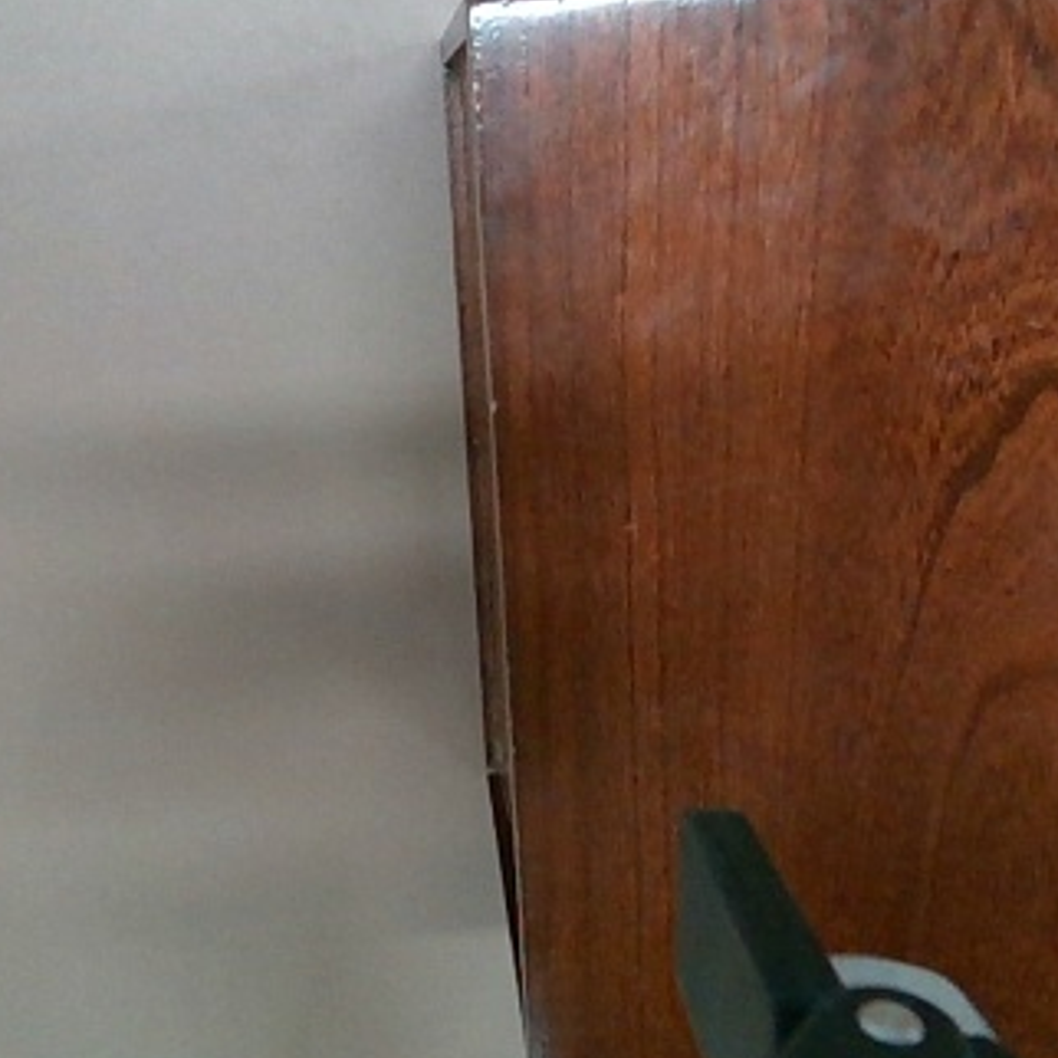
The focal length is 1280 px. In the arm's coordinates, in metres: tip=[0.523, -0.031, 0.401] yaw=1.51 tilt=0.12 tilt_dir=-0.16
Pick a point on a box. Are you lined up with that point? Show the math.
Box: pixel (931, 478)
Where the gripper would land: (372, 312)
Error right in the picture ≈ 0.164 m
Error up in the picture ≈ -0.015 m
Picture right, in the arm's axes = (cos(yaw), sin(yaw)) = (cos(1.51), sin(1.51)) = (0.061, 0.998)
Picture up, in the arm's axes = (-sin(yaw), cos(yaw)) = (-0.998, 0.061)
Move = error right × picture right + error up × picture up = 0.164 × (0.061, 0.998) + (-0.015) × (-0.998, 0.061) = (0.025, 0.163) m
Goal = tip + move = (0.523, -0.031) + (0.025, 0.163) = (0.548, 0.132) m
Distance to move = √(0.025² + 0.163²) = 0.165 m
Lined up (within 0.02 m)? 0.165 ≥ 0.02, so no
